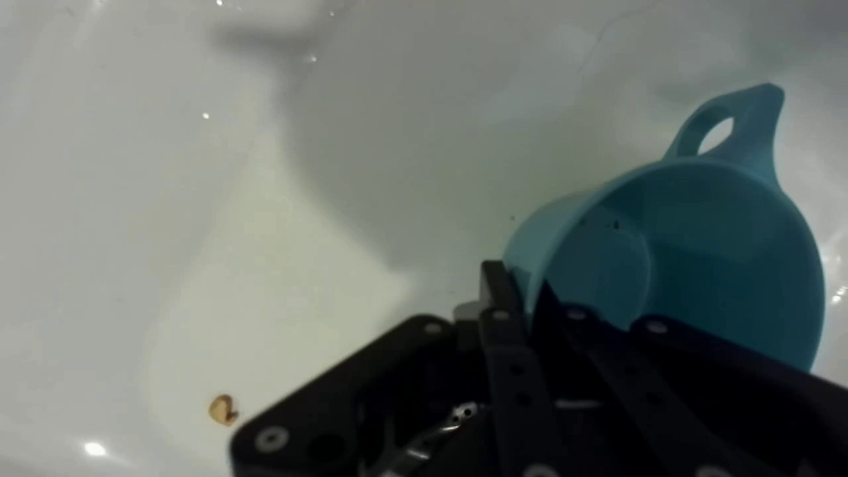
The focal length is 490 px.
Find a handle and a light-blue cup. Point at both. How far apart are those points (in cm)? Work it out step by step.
Handle: pixel (752, 105), depth ≈ 19.8 cm
Light-blue cup: pixel (681, 244), depth ≈ 19.0 cm
Offset in the image plane ≈ 6.6 cm
Depth offset = 19.8 − 19.0 = 0.8 cm
Straight-line distance = √(offset in the image plane² + depth offset²) = √(6.6² + 0.8²) = 6.6 cm
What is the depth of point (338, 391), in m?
0.10
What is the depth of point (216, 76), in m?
0.20
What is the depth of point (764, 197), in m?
0.16
